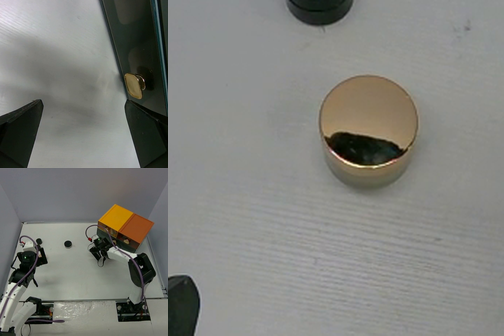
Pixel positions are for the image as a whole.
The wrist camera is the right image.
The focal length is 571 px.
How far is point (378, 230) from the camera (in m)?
0.344
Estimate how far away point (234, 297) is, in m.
0.334
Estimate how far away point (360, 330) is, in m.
0.332
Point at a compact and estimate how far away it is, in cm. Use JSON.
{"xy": [369, 129], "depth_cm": 30.9}
